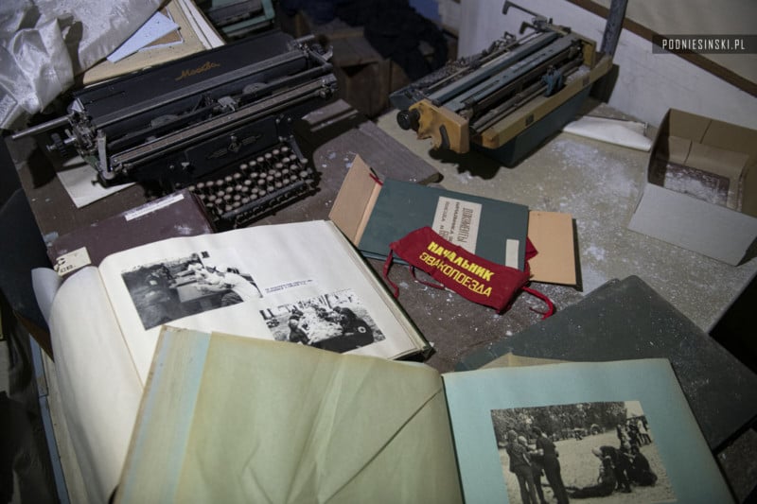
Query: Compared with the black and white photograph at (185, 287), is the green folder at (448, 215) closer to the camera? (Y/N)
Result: N
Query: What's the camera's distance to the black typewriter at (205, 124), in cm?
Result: 102.2
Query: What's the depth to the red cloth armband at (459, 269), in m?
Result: 0.973
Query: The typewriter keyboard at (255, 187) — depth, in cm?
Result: 106.8
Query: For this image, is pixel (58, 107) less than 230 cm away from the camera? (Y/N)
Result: Y
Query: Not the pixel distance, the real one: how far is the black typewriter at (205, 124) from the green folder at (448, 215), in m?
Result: 0.421
